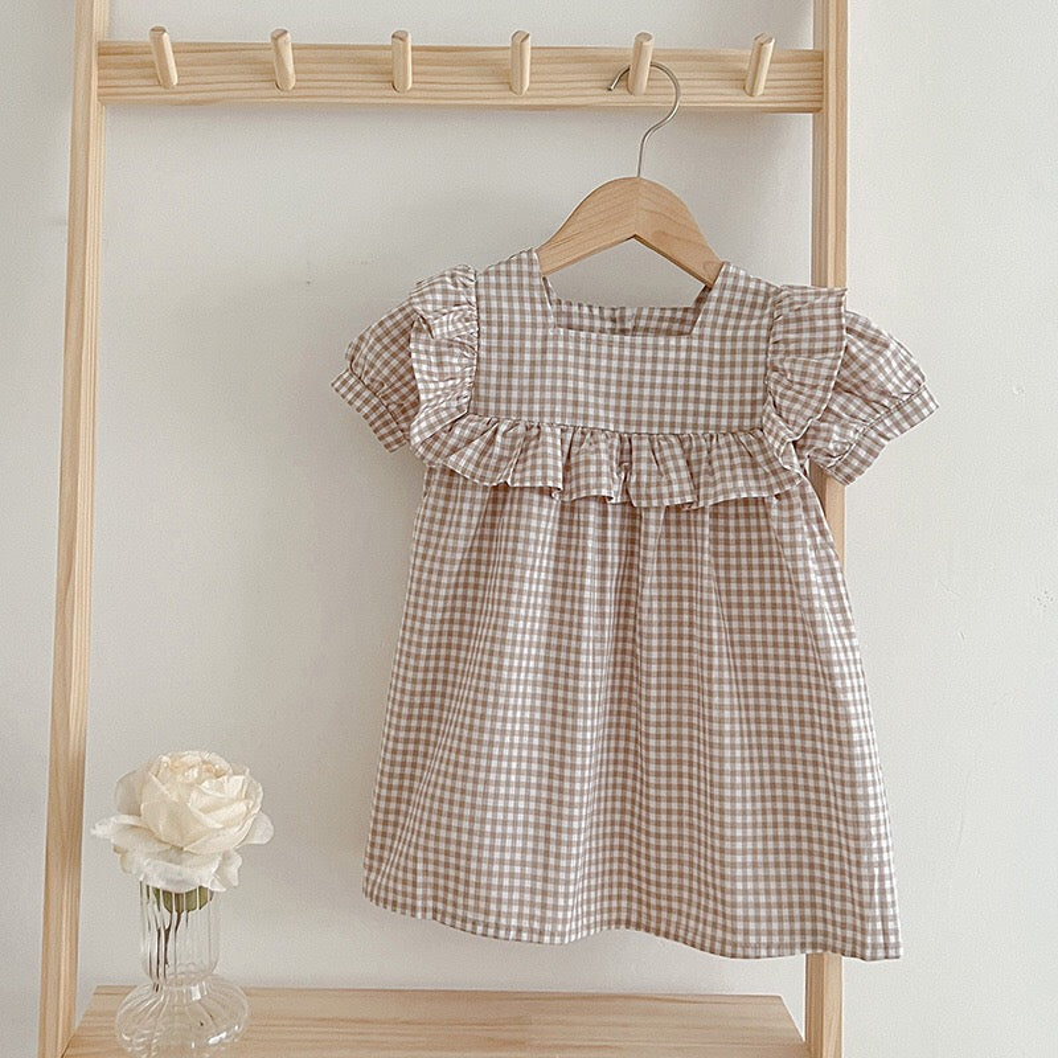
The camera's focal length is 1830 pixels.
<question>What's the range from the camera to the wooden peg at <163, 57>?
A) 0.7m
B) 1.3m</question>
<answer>B</answer>
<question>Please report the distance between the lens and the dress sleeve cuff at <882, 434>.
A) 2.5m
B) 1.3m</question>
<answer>B</answer>
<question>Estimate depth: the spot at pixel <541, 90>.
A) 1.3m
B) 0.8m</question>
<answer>A</answer>
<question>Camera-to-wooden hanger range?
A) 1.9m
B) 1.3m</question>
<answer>B</answer>
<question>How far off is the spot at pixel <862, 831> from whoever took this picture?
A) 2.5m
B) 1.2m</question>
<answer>B</answer>
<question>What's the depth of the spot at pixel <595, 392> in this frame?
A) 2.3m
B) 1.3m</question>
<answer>B</answer>
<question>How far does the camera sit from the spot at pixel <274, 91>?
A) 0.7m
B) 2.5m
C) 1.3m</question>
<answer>C</answer>
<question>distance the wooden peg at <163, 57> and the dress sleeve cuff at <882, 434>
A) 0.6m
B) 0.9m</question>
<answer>A</answer>
